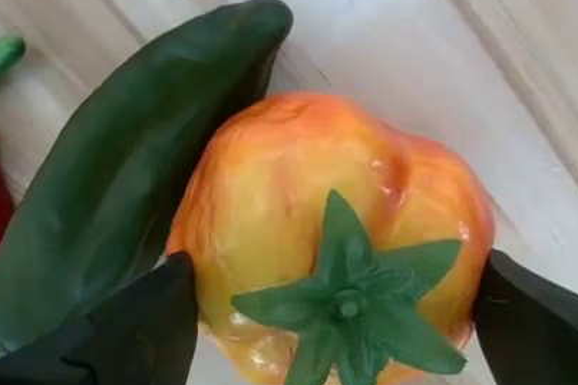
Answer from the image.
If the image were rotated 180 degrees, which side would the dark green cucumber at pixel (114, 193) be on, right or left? right
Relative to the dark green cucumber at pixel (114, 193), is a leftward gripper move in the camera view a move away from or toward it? toward
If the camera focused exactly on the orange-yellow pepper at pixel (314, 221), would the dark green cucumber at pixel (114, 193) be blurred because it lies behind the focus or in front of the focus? behind the focus
